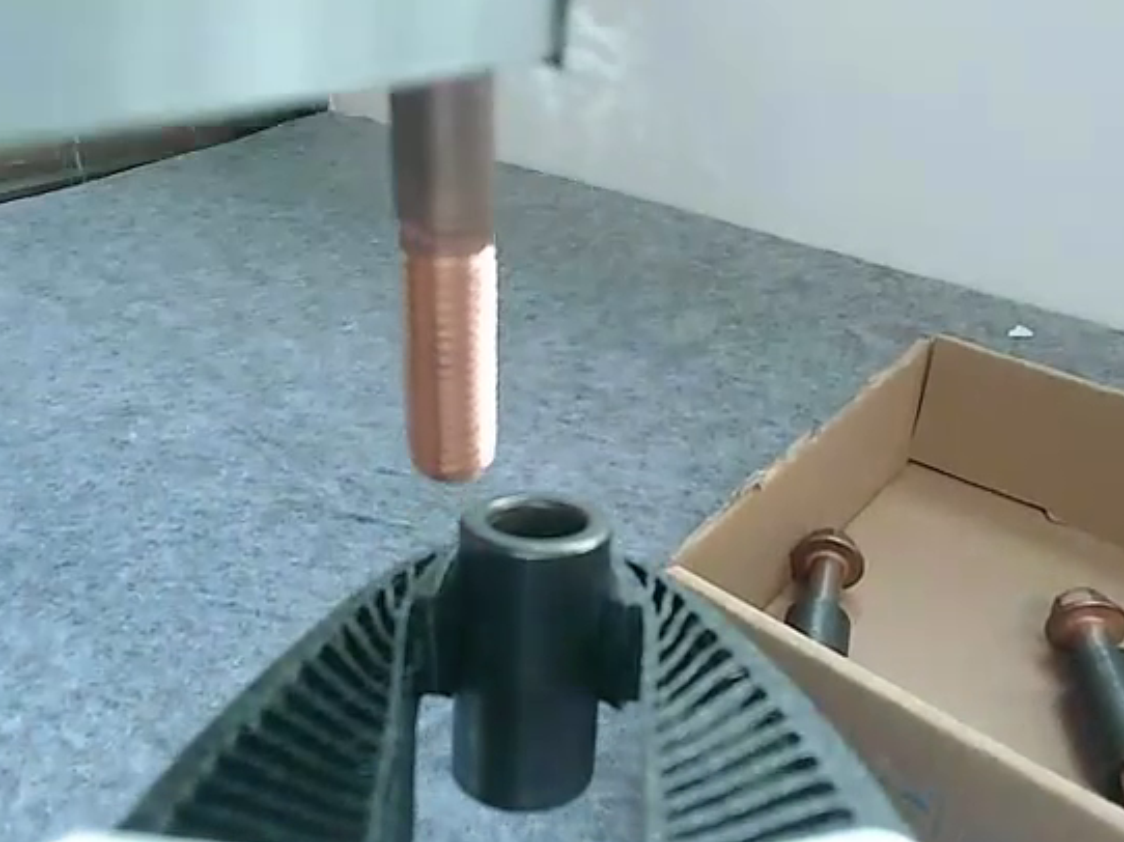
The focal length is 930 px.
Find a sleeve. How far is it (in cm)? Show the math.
Location: (529, 664)
Edge pixels: (517, 809), (553, 498)
Size in the image = √((553 - 517)² + (809 - 498)²) = 313 px
Physical size ≈ 3.9 cm
Depth = focal length · physical size / size in the image = 930 · 3.9 / 313 = 11.6 cm
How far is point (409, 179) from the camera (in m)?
0.092
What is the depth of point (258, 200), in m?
0.590
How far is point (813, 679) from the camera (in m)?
0.204
